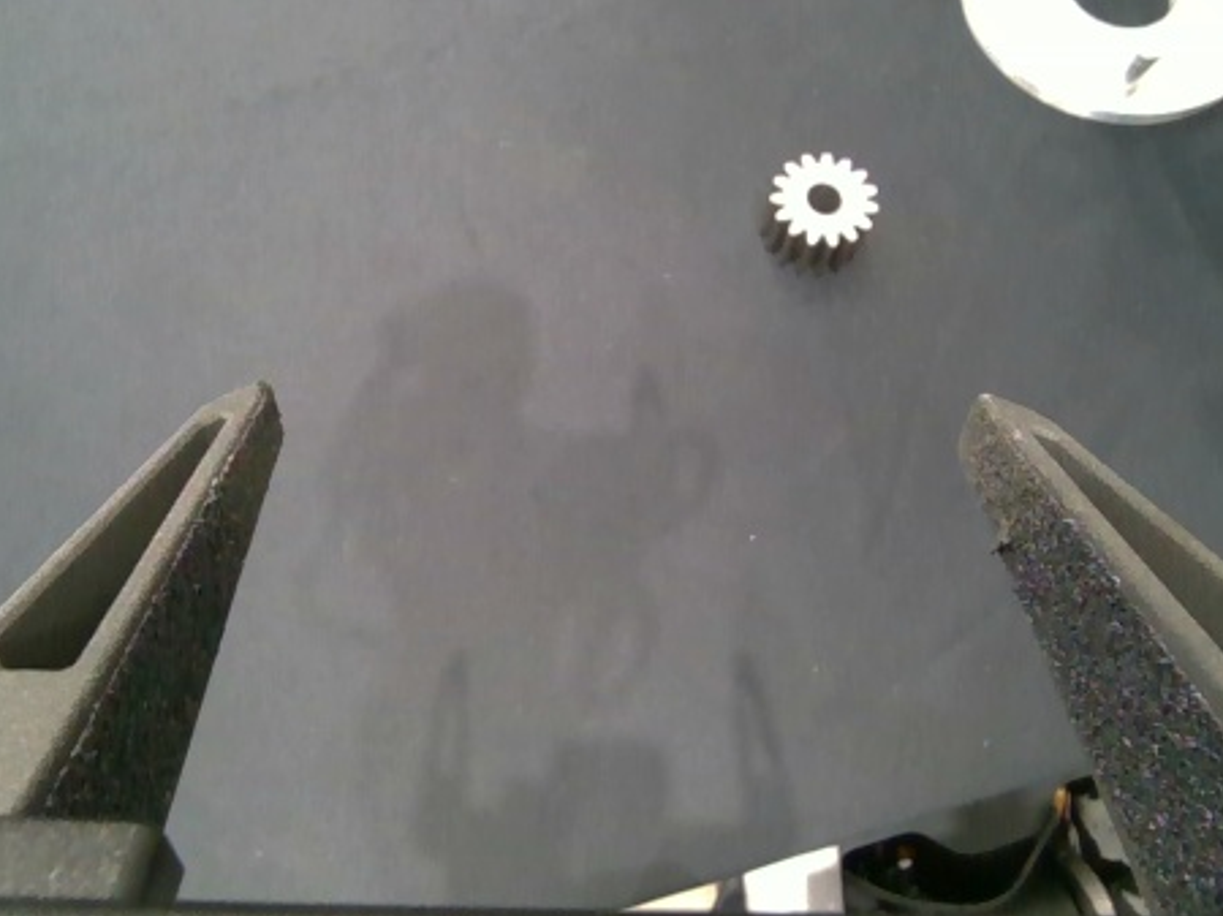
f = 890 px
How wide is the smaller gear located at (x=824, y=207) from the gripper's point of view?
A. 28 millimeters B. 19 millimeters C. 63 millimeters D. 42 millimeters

D

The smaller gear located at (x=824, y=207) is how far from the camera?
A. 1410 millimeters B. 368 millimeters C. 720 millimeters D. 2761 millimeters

B

